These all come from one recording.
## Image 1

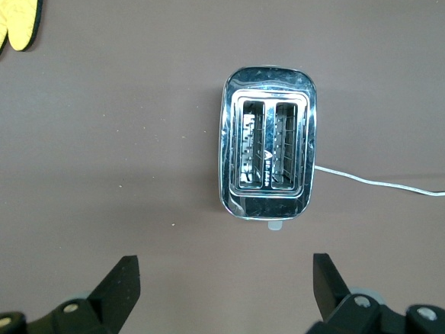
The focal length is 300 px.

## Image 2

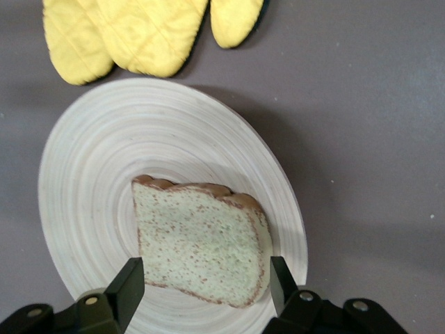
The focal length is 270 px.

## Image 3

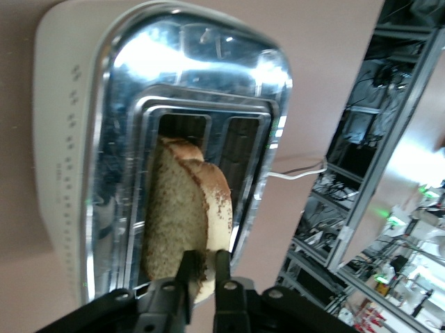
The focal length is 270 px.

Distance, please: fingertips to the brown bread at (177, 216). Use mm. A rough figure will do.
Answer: 35 mm
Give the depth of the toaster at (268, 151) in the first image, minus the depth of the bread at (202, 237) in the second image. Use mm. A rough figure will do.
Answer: 224 mm
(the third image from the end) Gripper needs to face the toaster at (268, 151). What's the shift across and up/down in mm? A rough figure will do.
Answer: right 50 mm, up 24 mm
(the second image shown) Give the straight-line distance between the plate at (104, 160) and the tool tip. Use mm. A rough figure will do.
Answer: 180 mm
